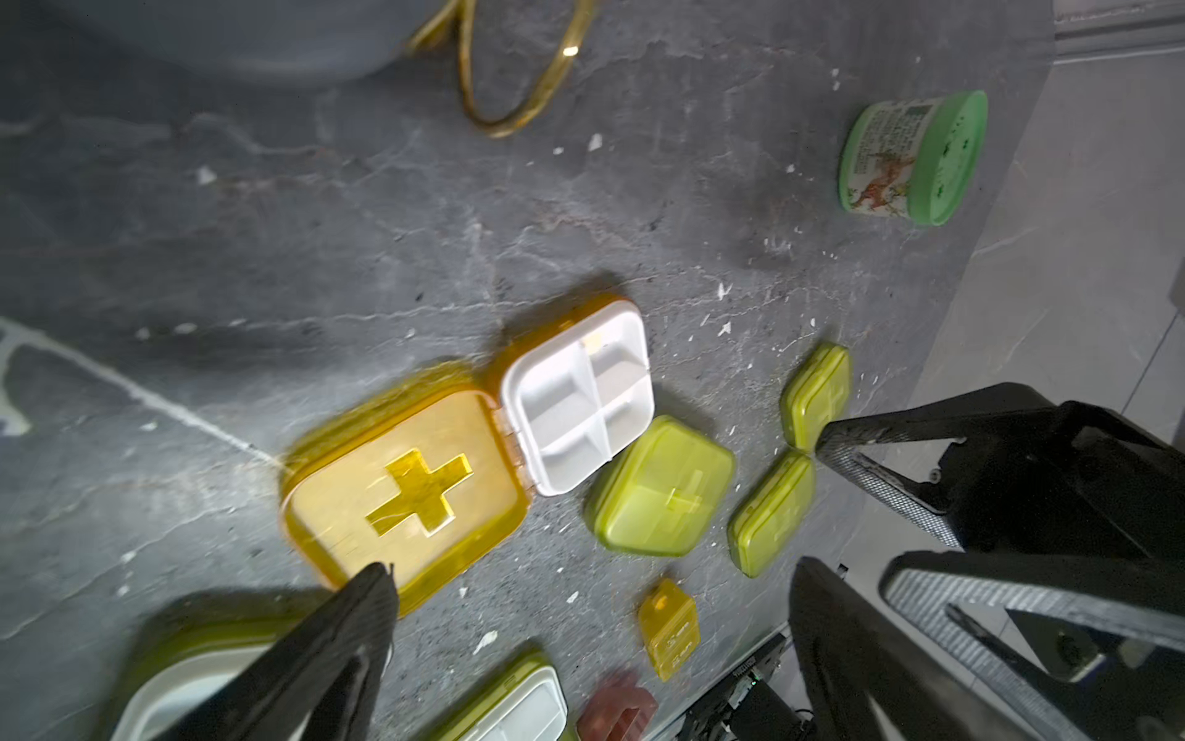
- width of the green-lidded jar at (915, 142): 0.07 m
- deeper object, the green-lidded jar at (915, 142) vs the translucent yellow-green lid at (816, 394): The translucent yellow-green lid
